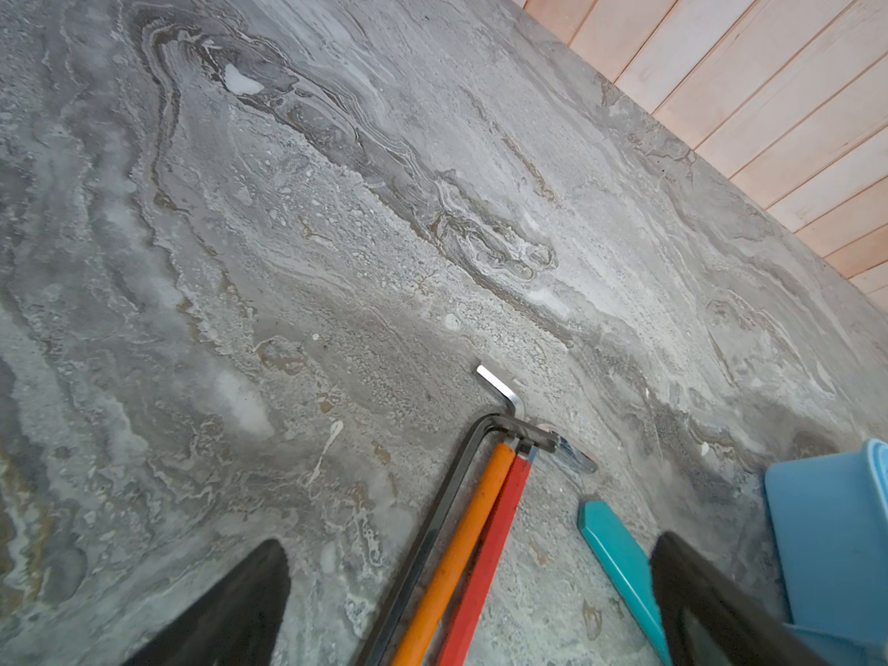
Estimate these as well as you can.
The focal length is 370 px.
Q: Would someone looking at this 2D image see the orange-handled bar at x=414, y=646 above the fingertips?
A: no
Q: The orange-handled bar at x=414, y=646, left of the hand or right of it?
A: left
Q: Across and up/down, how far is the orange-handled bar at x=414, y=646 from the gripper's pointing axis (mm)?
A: 21 millimeters left, 83 millimeters down
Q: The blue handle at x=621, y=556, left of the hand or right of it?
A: right
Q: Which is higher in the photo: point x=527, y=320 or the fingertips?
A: point x=527, y=320
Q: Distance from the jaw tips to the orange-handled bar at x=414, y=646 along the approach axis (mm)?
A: around 23 millimeters
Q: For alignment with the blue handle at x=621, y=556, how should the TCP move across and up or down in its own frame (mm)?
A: 86 millimeters right, 105 millimeters down
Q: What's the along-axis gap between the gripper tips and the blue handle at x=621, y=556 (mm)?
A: around 74 millimeters
